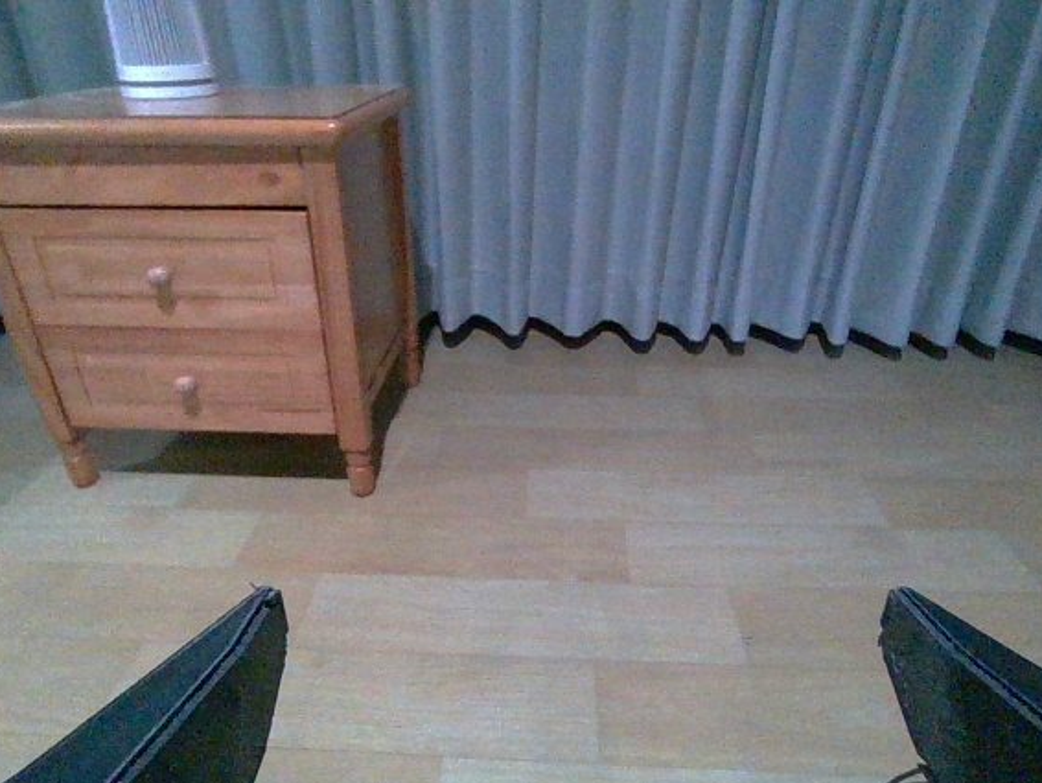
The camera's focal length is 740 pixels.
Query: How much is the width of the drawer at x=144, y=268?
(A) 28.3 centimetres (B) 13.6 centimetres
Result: (B) 13.6 centimetres
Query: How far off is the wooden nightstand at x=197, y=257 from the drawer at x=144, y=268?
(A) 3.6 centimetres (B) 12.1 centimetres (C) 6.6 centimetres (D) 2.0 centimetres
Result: (C) 6.6 centimetres
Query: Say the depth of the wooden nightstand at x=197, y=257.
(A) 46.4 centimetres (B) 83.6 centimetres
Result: (B) 83.6 centimetres
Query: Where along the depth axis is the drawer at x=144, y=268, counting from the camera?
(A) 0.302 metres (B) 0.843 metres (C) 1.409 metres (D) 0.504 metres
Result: (B) 0.843 metres
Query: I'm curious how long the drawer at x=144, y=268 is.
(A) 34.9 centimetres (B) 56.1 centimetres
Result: (A) 34.9 centimetres
